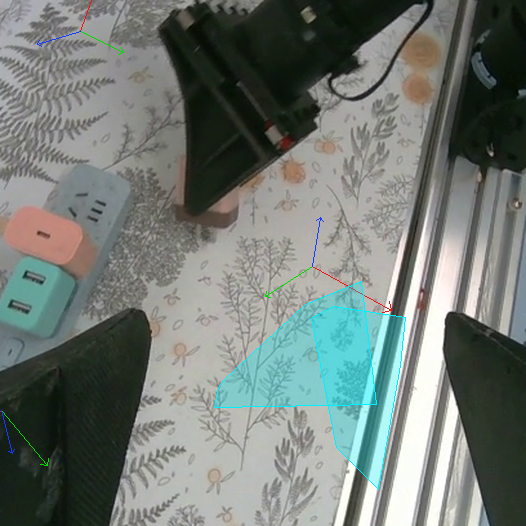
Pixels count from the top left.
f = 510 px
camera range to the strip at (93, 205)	35.0 centimeters
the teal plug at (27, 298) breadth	4.1 centimeters
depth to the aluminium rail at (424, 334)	39.3 centimeters
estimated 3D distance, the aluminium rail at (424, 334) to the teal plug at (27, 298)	27.8 centimeters
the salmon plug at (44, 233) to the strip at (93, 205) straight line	5.7 centimeters
